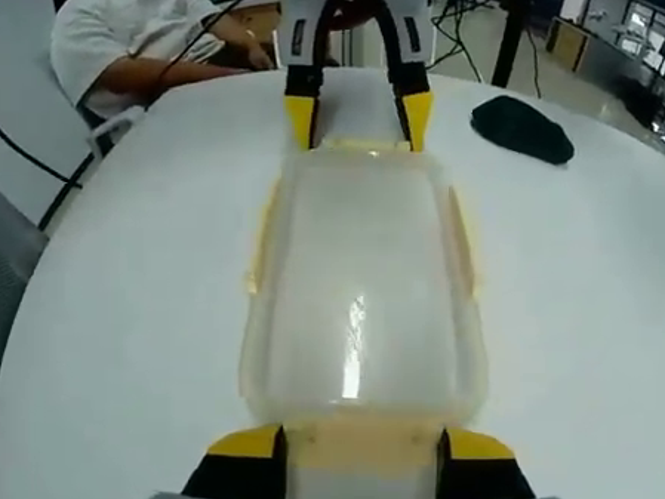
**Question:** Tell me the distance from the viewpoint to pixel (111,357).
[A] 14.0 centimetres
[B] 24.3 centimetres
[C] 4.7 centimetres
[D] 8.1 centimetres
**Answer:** [A] 14.0 centimetres

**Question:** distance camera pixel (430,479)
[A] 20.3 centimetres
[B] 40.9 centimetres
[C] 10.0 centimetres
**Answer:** [C] 10.0 centimetres

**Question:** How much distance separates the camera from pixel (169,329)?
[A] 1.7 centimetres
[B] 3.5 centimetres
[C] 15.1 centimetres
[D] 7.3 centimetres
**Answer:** [C] 15.1 centimetres

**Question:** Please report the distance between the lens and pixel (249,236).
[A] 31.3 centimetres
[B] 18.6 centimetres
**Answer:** [B] 18.6 centimetres

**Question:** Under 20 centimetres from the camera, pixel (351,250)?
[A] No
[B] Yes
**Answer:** [B] Yes

